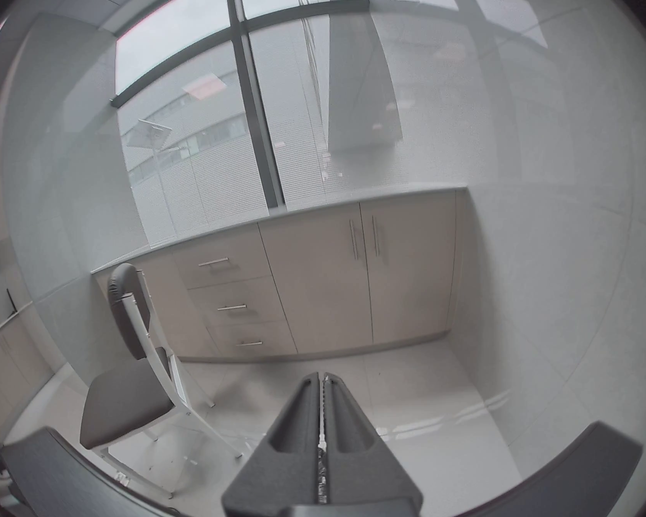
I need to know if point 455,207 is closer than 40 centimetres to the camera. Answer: no
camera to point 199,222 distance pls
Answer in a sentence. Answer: In this image, the depth of point 199,222 is roughly 127.2 centimetres.
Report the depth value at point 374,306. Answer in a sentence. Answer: From the lens, point 374,306 is about 83.4 centimetres away.
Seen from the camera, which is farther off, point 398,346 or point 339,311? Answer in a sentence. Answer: Depth comparison of point 398,346 and point 339,311: the farther is point 398,346.
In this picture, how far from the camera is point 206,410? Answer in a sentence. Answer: Point 206,410 is at a depth of 74.7 centimetres.
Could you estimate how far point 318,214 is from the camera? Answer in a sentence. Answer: The estimated depth of point 318,214 from the camera is 70.7 centimetres.
